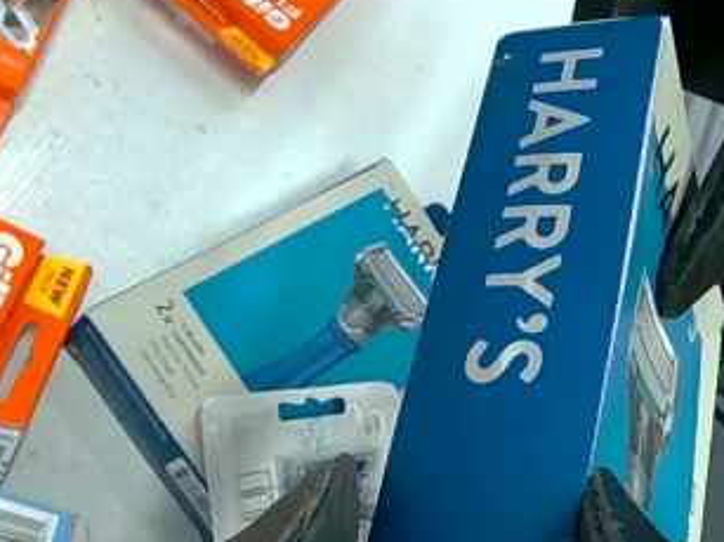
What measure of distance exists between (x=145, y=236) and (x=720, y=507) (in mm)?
407

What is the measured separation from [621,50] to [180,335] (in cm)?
25.7

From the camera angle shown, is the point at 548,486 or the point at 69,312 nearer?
the point at 548,486

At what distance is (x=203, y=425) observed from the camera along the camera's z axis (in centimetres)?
37.1

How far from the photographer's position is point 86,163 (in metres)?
0.44

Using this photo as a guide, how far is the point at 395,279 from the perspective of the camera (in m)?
0.47

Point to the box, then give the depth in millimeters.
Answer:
(505,434), 141 millimeters

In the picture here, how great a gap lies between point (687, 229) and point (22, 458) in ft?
0.93

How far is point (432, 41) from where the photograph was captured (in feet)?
1.99

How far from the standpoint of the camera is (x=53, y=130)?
44.1 centimetres

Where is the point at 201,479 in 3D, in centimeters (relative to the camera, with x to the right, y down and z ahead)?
(-6.3, 8.4, 37.7)

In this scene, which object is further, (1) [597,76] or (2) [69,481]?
(2) [69,481]

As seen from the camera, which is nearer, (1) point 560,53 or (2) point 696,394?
(1) point 560,53

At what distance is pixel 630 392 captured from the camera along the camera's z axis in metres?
0.17

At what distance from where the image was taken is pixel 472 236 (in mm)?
167

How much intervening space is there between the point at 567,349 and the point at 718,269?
0.08 m

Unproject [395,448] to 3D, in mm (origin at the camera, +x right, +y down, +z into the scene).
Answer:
(5, 28, 147)

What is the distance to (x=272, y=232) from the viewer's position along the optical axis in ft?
1.45
